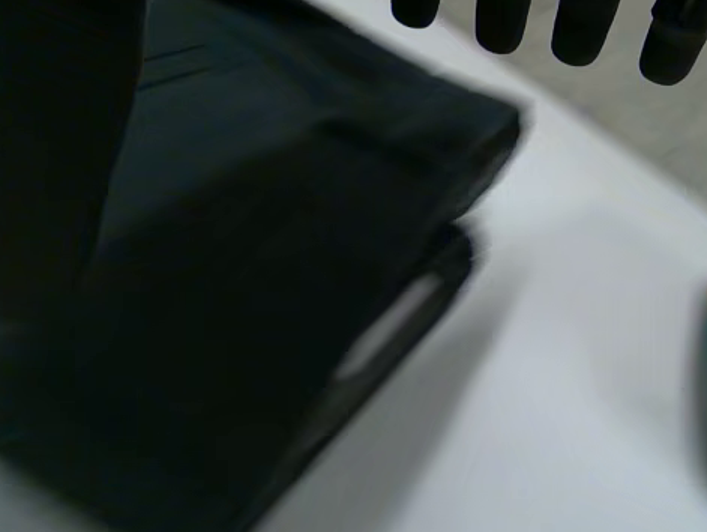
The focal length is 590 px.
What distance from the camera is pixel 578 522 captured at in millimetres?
201

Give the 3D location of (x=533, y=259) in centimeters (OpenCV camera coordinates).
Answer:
(10.1, -0.4, 32.6)

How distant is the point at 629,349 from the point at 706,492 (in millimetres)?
80

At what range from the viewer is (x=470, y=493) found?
0.620ft

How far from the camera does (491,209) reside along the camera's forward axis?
0.346 metres

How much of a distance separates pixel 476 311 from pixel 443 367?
0.047m

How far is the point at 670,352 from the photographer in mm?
325

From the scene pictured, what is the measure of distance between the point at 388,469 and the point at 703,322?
0.982ft

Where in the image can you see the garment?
[261, 284]

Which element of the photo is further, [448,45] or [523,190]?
[448,45]

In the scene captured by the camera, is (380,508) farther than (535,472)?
No

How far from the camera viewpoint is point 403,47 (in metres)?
0.508

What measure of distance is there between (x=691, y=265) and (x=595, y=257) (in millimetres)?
143

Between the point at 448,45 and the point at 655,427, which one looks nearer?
the point at 655,427

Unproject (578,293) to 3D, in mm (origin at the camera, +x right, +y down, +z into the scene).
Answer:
(126, 16, 324)

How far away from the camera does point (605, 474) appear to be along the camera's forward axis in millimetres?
225

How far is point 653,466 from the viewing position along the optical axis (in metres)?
0.242

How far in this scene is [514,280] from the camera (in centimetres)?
30.0
